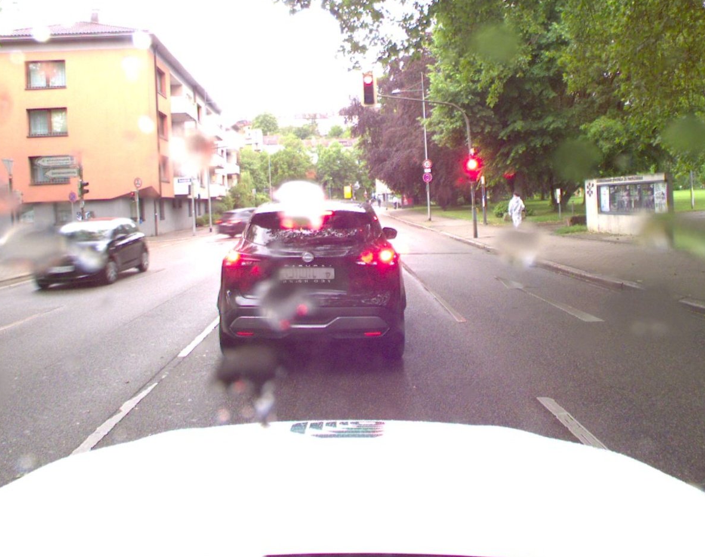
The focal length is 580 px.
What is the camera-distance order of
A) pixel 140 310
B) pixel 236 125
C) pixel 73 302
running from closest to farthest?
1. pixel 140 310
2. pixel 73 302
3. pixel 236 125

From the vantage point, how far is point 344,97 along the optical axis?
213 ft

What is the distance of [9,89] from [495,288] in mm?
32796

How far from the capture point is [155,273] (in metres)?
14.4

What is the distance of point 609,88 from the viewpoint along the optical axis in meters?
27.5

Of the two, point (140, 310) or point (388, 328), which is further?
point (140, 310)

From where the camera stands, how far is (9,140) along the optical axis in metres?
32.1

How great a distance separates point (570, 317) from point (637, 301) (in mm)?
2153

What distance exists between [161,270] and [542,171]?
2836 cm

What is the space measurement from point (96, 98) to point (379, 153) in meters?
30.6

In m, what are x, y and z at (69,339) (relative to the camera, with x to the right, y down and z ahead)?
(-3.55, 0.73, 7.24)

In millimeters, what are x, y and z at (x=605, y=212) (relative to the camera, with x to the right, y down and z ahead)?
(8417, -2243, 19645)

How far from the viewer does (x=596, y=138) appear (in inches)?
1113

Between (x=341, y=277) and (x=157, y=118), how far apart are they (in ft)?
107

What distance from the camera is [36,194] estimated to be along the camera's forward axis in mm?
32554

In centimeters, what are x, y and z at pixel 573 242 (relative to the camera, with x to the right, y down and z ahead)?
(658, -114, 1763)

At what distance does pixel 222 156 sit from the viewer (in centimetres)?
5580

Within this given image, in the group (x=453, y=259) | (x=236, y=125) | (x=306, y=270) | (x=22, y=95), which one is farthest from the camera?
(x=236, y=125)

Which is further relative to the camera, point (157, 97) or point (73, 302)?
point (157, 97)

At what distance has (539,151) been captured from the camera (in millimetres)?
32574

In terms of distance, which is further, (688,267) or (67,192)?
(67,192)

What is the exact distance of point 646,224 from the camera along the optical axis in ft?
56.3

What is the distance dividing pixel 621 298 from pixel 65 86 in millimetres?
32743
